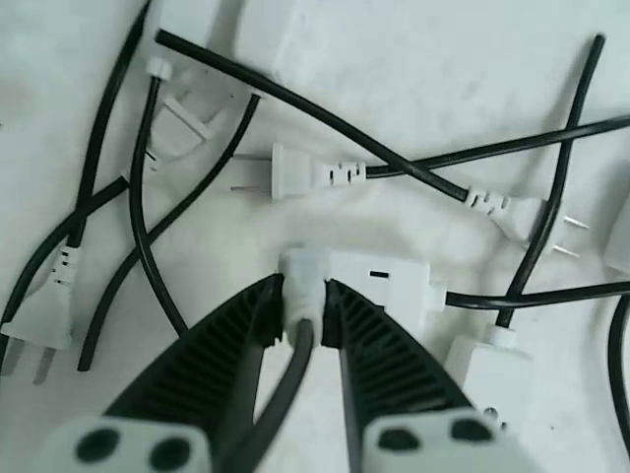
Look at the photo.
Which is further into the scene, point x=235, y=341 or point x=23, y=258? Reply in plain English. Point x=23, y=258.
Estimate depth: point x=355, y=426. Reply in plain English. Roughly 8.2 cm.
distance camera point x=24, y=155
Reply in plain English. Somewhere near 18.9 cm.
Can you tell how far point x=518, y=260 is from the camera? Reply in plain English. 18.8 cm, roughly.
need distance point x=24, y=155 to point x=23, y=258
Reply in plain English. About 4.3 cm, straight-line.
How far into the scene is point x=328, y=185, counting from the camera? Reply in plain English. Around 18.8 cm.
